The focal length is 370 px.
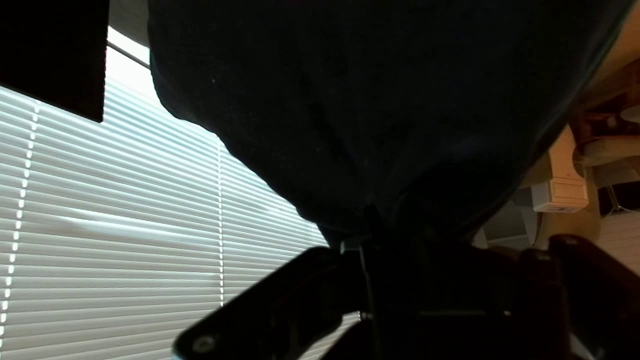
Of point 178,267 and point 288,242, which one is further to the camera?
point 288,242

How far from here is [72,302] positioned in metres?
0.681

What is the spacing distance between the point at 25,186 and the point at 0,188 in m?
0.037

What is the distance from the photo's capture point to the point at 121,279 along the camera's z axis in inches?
30.45

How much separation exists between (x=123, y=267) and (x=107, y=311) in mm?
92

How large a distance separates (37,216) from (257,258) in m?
0.645

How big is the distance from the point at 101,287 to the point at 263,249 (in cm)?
56.6

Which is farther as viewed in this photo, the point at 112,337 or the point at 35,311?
the point at 112,337

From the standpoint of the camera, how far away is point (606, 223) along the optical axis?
110.83 inches

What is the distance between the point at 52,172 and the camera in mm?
700

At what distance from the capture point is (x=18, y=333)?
599 millimetres

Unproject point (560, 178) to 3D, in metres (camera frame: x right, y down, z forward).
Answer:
(1.520, -0.023, 2.339)

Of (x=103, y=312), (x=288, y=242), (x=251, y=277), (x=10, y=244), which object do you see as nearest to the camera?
(x=10, y=244)

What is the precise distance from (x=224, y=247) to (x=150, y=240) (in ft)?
0.835

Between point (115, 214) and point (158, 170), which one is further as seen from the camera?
point (158, 170)

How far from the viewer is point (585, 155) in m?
2.604

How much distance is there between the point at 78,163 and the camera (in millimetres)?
748

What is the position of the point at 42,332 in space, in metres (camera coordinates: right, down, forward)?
(-0.477, 0.257, 0.627)

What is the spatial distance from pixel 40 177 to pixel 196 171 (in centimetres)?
39.8

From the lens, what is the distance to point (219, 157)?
3.751ft

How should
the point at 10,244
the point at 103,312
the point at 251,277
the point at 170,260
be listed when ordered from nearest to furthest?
1. the point at 10,244
2. the point at 103,312
3. the point at 170,260
4. the point at 251,277

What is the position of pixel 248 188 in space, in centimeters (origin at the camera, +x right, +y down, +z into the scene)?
(-25.0, 2.0, 124.1)

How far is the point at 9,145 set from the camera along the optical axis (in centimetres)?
64.8
